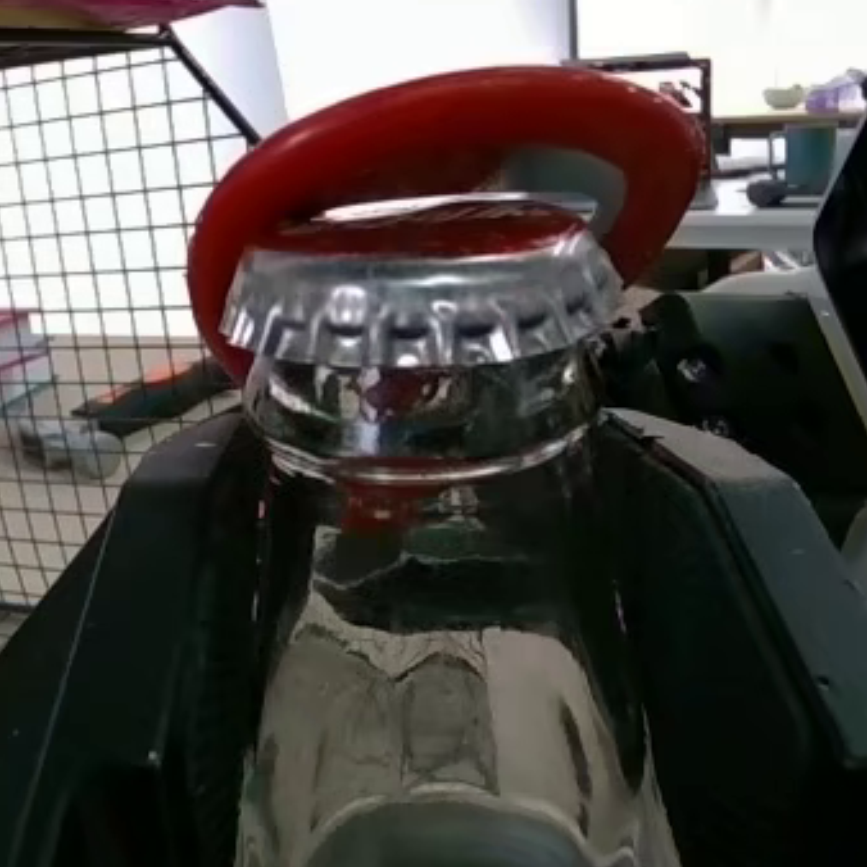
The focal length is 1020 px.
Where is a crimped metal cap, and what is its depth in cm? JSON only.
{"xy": [465, 278], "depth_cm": 7.9}
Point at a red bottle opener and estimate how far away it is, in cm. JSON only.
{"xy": [442, 132], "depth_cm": 7.5}
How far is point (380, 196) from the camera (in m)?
0.080
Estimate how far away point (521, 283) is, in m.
0.080
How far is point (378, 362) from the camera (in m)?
0.078
